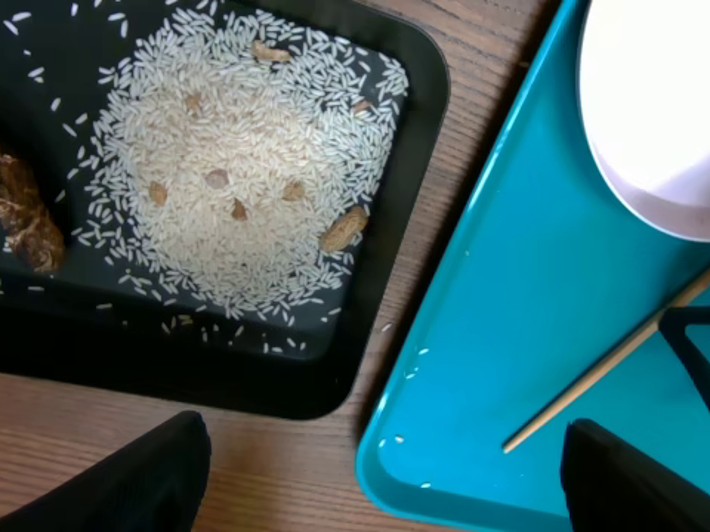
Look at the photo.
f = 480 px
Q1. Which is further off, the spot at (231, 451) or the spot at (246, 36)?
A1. Of the spot at (231, 451) and the spot at (246, 36), the one farther from the camera is the spot at (231, 451).

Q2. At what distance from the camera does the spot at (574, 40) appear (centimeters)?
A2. As far as I can tell, the spot at (574, 40) is 22.0 centimeters from the camera.

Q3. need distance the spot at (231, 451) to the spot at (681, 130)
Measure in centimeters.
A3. A string stretched from the spot at (231, 451) to the spot at (681, 130) would measure 30.9 centimeters.

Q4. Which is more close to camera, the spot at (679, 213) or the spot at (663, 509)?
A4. Of the spot at (679, 213) and the spot at (663, 509), the one in front from the camera's view is the spot at (663, 509).

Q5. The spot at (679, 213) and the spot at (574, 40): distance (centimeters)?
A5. The spot at (574, 40) lies at a distance from the spot at (679, 213) of about 11.1 centimeters.

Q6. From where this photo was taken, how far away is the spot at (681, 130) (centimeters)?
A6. Along the camera's viewing axis, the spot at (681, 130) is 23.7 centimeters out.

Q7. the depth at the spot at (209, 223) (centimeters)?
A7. The image puts the spot at (209, 223) at a depth of 23.5 centimeters.

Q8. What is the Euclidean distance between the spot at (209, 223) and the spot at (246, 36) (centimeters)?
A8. In the real scene, the spot at (209, 223) and the spot at (246, 36) are separated by 8.6 centimeters, point to point.

